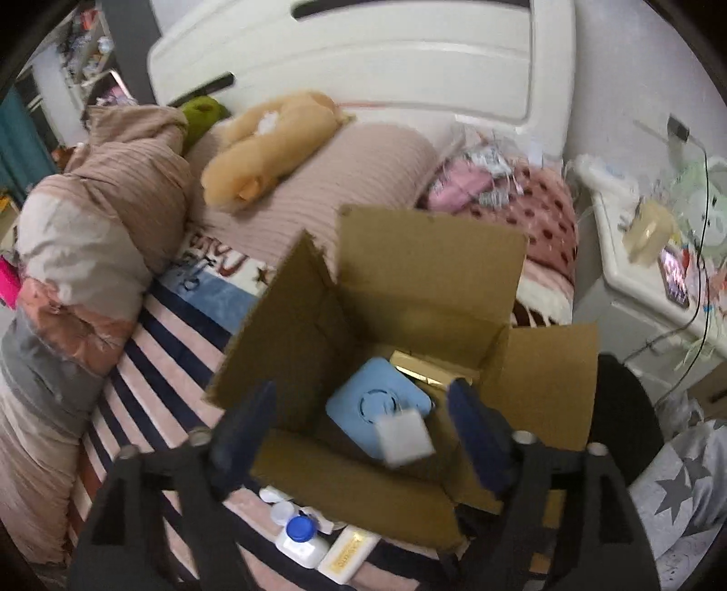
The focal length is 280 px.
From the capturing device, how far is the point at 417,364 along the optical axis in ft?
0.908

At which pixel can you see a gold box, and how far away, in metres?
(427,368), 0.273 metres

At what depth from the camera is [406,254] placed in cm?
20.9

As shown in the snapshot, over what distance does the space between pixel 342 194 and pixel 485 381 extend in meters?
0.280

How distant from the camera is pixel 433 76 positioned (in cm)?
41.3

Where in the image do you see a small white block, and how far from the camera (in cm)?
(404,436), 22.8 cm

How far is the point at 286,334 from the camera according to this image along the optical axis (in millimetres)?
194

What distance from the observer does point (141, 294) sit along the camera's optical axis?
43.3 centimetres

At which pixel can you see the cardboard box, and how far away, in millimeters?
(432, 282), 210 millimeters

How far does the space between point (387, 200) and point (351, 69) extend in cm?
42.5

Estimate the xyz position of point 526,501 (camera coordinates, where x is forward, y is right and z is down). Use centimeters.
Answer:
(4.7, 4.0, 4.8)

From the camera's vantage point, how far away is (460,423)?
0.093m

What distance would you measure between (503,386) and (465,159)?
0.422 m

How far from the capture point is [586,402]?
0.116 m

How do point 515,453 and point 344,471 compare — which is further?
point 344,471

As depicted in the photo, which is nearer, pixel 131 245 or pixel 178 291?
pixel 131 245

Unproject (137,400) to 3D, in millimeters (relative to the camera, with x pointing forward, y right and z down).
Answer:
(337, -381, 159)

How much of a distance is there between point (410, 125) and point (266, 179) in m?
0.254

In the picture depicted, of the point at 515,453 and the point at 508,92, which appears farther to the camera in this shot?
the point at 508,92

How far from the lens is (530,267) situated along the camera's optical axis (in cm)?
33.1

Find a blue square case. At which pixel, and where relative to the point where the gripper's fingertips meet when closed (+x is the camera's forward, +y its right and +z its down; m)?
(363, 400), offset (0.122, 0.001, 0.054)
